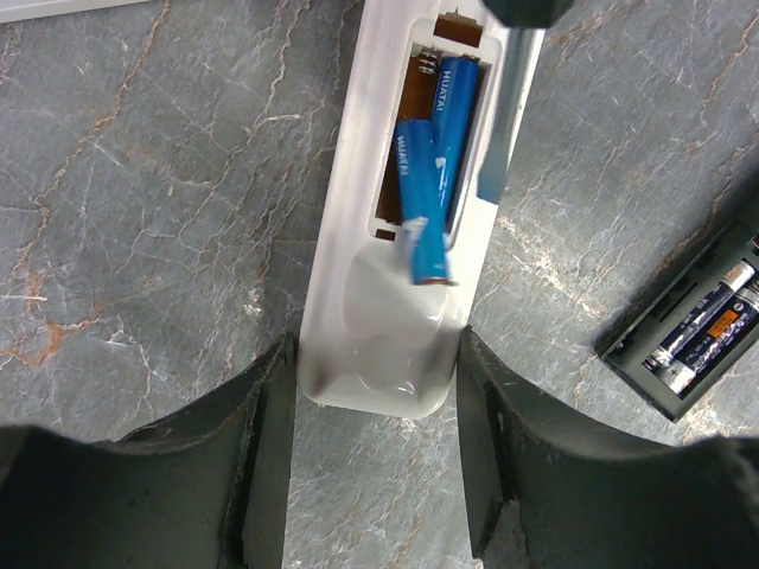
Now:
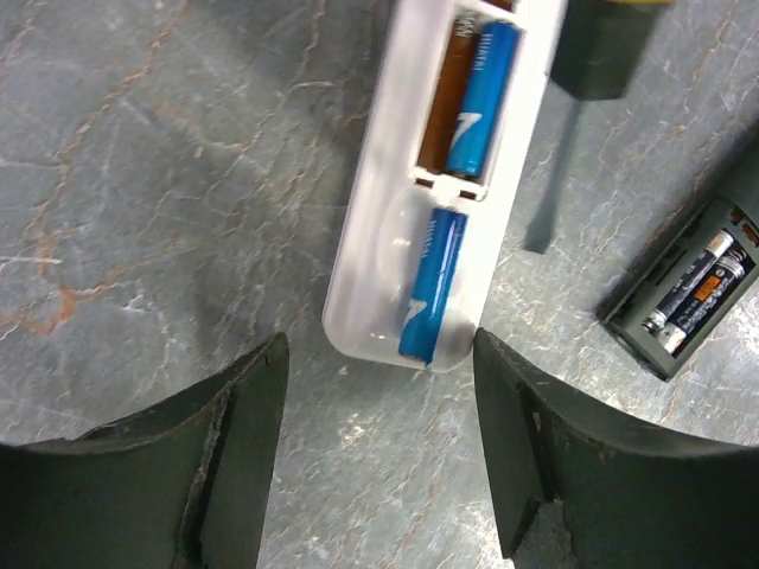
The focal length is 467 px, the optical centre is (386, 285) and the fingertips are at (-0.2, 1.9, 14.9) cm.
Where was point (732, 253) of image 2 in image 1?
[754, 284]
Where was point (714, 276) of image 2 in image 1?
[731, 311]
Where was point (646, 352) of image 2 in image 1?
[649, 392]
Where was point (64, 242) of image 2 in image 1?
[49, 280]
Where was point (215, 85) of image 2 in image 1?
[183, 124]
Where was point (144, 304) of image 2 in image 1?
[124, 338]
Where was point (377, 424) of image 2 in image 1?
[357, 457]
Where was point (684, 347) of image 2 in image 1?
[694, 388]
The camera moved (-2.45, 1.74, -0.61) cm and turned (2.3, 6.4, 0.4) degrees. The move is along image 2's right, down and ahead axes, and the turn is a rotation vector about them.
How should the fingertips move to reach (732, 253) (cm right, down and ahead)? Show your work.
Match in image 1: (754, 284)
Lens distortion: small
Corrected for the turn = (754, 284) rotated by (-2.3, -6.4, -0.4) degrees = (676, 300)
Parallax in x = 676 − 732 = -56 px
Pixels from centre = 676 − 386 = 290 px
Depth = (focal length × move right − pixels from centre × move ahead) / parallax = (467 × (-2.45) − 290 × (-0.61)) / (-56) = (-1144.15 − (-176.9)) / (-56) = -967.25 / (-56) = 17.3 cm
Right of the camera ≈ 13.0 cm
Down from the camera ≈ -1.2 cm
From the fingertips = (right, down, depth) − fingertips = (13.0, -1.2, 17.3) − (-0.2, 1.9, 14.9) = (13.2, -3.1, 2.4) cm
Between the fingers? no
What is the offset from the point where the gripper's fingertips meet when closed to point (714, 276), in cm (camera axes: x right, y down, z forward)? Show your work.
Match in image 1: (731, 311)
Lens distortion: small
Corrected for the turn = (731, 311) rotated by (-2.3, -6.4, -0.4) degrees = (657, 325)
Parallax in x = 657 − 714 = -57 px
Pixels from centre = 657 − 386 = 271 px
Depth = (focal length × move right − pixels from centre × move ahead) / parallax = (467 × (-2.45) − 271 × (-0.61)) / (-57) = (-1144.15 − (-165.31)) / (-57) = -978.84 / (-57) = 17.2 cm
Right of the camera ≈ 12.3 cm
Down from the camera ≈ -0.3 cm
From the fingertips = (right, down, depth) − fingertips = (12.3, -0.3, 17.2) − (-0.2, 1.9, 14.9) = (12.5, -2.2, 2.3) cm
Between the fingers? no
